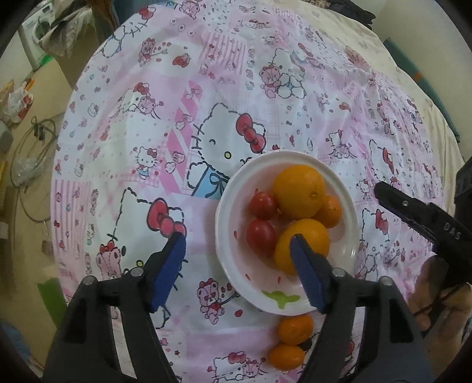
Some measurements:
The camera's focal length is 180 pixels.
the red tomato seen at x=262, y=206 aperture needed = 3.0 cm
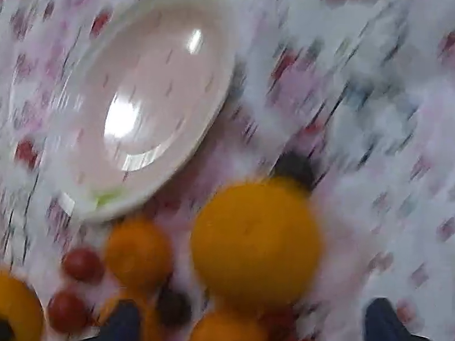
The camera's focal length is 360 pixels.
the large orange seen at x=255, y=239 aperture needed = 6.1 cm
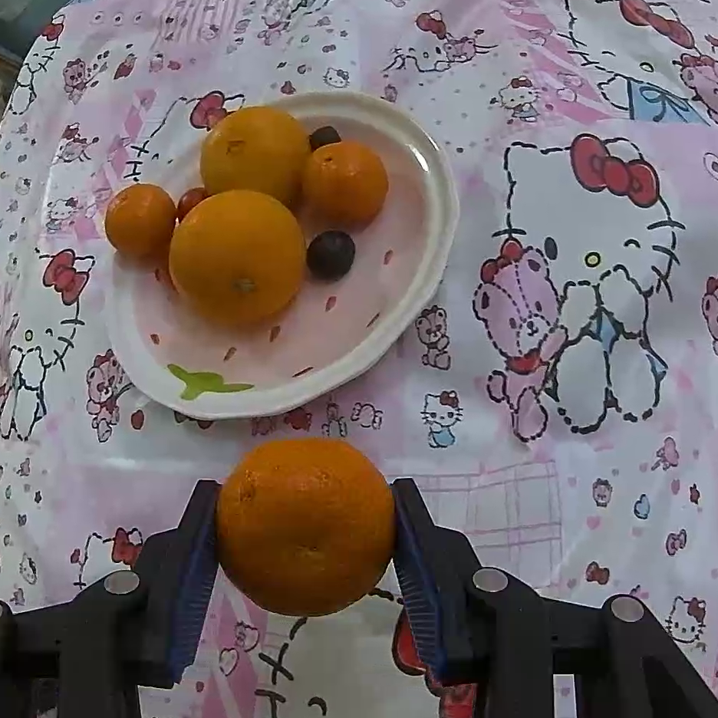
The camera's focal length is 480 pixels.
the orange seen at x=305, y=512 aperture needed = 3.9 cm
